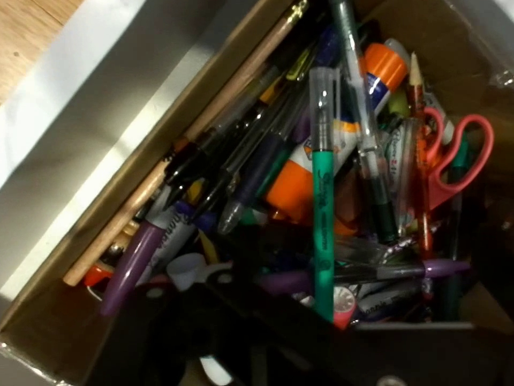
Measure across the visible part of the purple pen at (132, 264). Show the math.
Physical size ≈ 5.9 cm
Endpoints: (102, 315), (164, 210)
Apparent size = √((164 − 102)² + (315 − 210)²) = 122 px
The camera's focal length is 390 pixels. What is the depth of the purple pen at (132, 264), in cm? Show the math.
Distance from the camera = focal length × physical size / apparent size = 390 × 5.9 / 122 = 18.9 cm
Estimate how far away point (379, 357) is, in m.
0.076
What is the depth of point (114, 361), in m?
0.085
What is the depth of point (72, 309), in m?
0.190
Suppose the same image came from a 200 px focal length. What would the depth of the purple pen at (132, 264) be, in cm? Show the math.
Distance from the camera = focal length × physical size / apparent size = 200 × 5.9 / 122 = 9.7 cm
